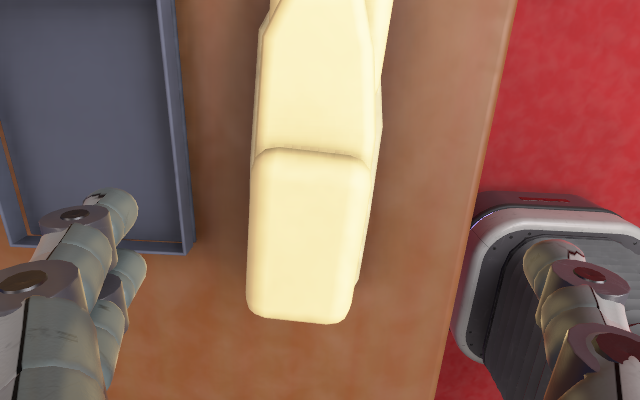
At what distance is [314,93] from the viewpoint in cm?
22.3

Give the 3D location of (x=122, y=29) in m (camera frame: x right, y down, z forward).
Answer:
(-0.144, -0.124, 0.264)

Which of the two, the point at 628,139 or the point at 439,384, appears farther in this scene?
the point at 439,384

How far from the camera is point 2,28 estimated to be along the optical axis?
0.266 metres

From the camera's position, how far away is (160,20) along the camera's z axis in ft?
0.789

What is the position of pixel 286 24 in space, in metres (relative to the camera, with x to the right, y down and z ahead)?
(-0.019, -0.101, 0.209)

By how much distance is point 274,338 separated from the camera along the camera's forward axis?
36.7 cm

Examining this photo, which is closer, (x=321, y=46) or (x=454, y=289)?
(x=321, y=46)

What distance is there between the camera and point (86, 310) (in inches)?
2.93

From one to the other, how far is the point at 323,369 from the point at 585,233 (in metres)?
0.851

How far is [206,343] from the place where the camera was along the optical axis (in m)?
0.372

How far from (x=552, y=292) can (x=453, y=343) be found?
142.7 centimetres

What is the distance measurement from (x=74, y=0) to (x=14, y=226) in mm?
190

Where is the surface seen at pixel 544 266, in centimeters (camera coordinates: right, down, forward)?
(7.0, 2.1, 11.3)

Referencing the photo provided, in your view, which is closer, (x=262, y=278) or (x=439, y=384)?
(x=262, y=278)

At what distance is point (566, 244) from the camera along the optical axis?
0.392 feet

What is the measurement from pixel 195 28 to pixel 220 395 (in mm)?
364

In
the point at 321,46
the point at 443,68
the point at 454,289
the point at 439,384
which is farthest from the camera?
the point at 439,384

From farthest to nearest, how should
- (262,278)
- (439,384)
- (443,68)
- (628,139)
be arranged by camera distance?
(439,384)
(628,139)
(443,68)
(262,278)

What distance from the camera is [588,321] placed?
8.2cm

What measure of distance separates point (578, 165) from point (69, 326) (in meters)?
1.339

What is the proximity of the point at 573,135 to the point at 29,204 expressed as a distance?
1271 millimetres

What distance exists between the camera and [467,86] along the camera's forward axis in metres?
0.276
